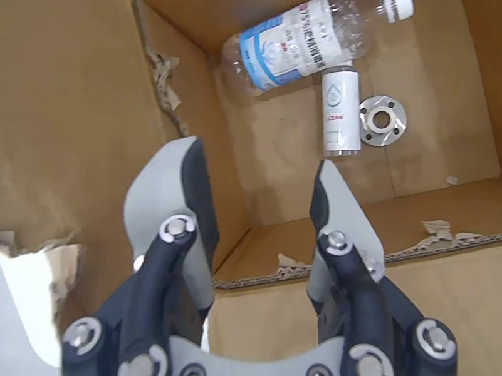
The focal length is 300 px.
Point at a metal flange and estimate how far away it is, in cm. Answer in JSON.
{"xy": [383, 121], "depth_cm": 32.1}
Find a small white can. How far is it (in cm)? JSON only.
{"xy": [341, 111], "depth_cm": 29.6}
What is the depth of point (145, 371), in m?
0.058
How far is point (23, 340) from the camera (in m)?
1.218
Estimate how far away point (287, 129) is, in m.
0.362
